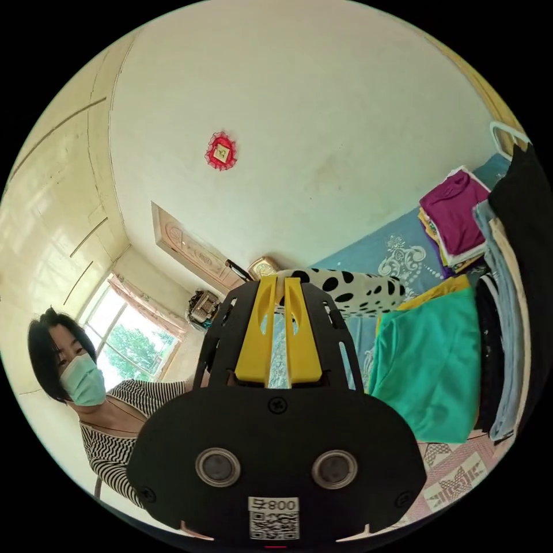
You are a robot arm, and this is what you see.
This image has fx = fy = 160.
How far from the camera would you say the spot at (211, 182) is? The spot at (211, 182) lies at roughly 116.6 cm from the camera.
Where along the depth axis is the spot at (400, 337), counting from the camera? Seen from the camera, the spot at (400, 337) lies at a depth of 36.1 cm.
Which one is more in the foreground, the spot at (263, 155) or the spot at (276, 419)? Depth-wise, of the spot at (263, 155) and the spot at (276, 419), the nearer is the spot at (276, 419).
Tell me how far it is between the spot at (211, 182) and the spot at (276, 419). As the crow flies, the spot at (211, 182) to the spot at (276, 419) is 154.1 cm.
In this picture, how far from the camera is the spot at (297, 213)? Along the camera's viewing axis, the spot at (297, 213) is 114.4 cm out.
Who is nearer to the camera, the spot at (154, 281) or the spot at (166, 154)? Of the spot at (154, 281) and the spot at (166, 154), the shallower in depth is the spot at (166, 154).
If you stretched a string from the spot at (263, 155) straight to the spot at (154, 281), how long would it be? Going straight from the spot at (263, 155) to the spot at (154, 281) covers 372.1 cm.
what is distance between the spot at (297, 213) and the spot at (400, 337) The spot at (297, 213) and the spot at (400, 337) sit about 104.5 cm from each other.
